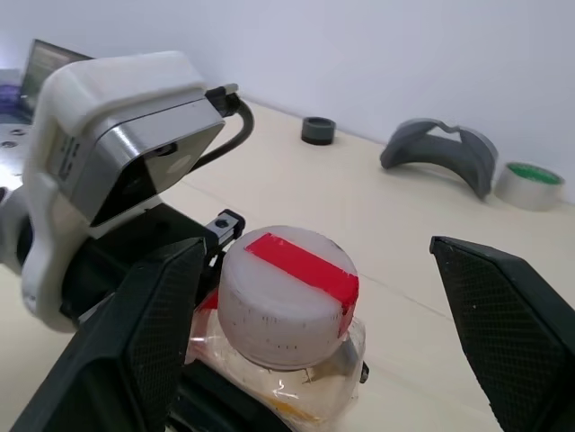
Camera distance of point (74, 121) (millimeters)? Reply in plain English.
Measured from the camera, point (74, 121) is 84 mm away.
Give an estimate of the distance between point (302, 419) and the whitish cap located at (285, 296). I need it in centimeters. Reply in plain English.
A straight line from point (302, 419) to the whitish cap located at (285, 296) would be 4.4 cm long.
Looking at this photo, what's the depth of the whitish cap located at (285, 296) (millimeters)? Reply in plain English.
The whitish cap located at (285, 296) has a depth from the camera of 89 mm.
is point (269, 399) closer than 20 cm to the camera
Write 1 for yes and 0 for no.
1
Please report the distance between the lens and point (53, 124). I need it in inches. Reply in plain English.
The camera is separated from point (53, 124) by 3.5 in.
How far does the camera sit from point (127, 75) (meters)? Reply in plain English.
The distance between the lens and point (127, 75) is 0.092 m.
